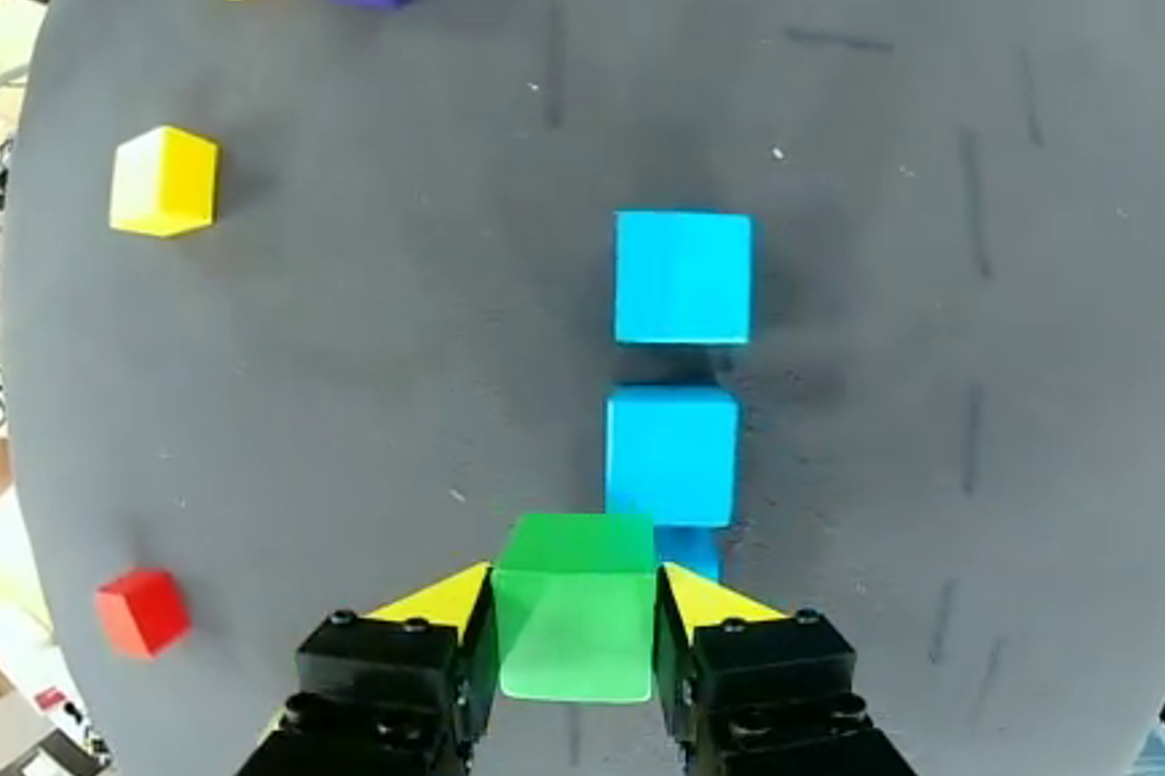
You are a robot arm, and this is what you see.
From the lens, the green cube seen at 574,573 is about 90 mm away.
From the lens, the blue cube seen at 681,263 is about 124 mm away.
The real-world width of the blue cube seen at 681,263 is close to 30 mm.
